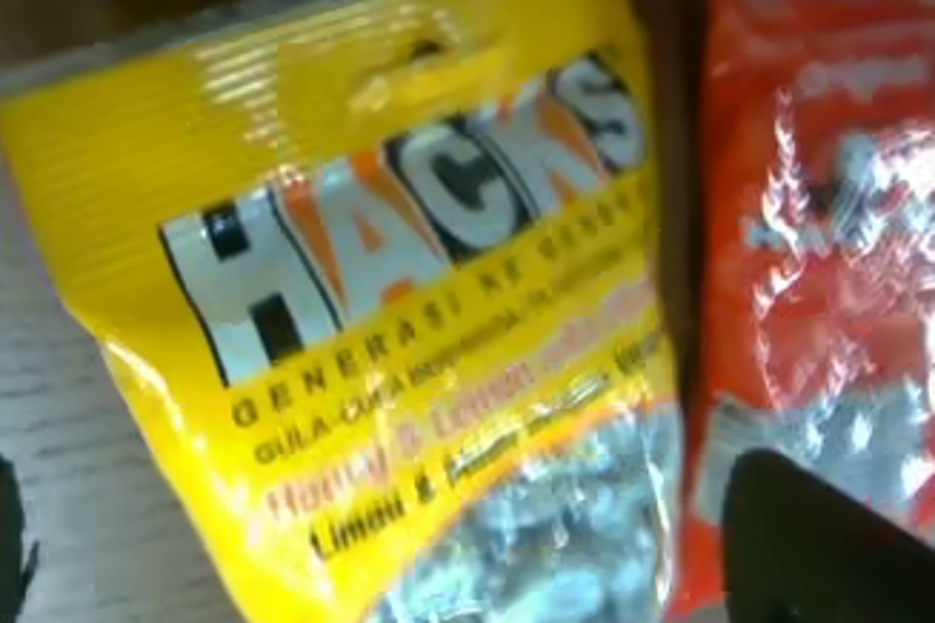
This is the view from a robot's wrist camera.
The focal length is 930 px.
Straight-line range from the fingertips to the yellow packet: 5.1 centimeters.
